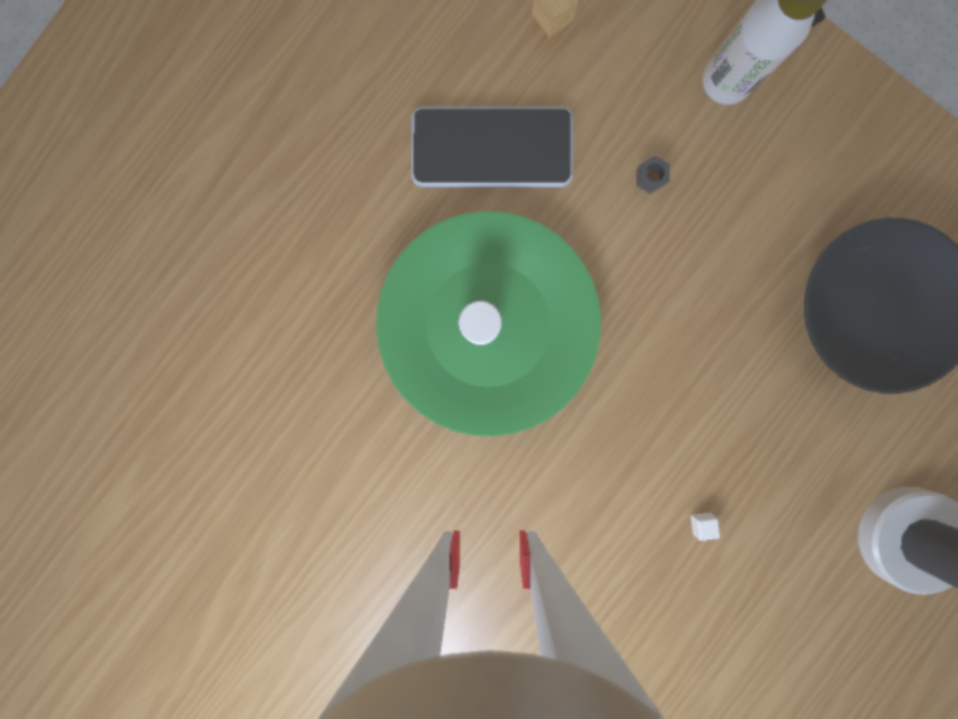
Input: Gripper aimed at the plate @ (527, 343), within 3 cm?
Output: no
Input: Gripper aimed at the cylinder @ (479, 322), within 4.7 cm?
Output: no
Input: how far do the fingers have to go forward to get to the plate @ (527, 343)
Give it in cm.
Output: ~31.3 cm
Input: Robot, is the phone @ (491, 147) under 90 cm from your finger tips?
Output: yes
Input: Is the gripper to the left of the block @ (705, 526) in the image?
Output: yes
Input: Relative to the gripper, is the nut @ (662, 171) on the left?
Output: no
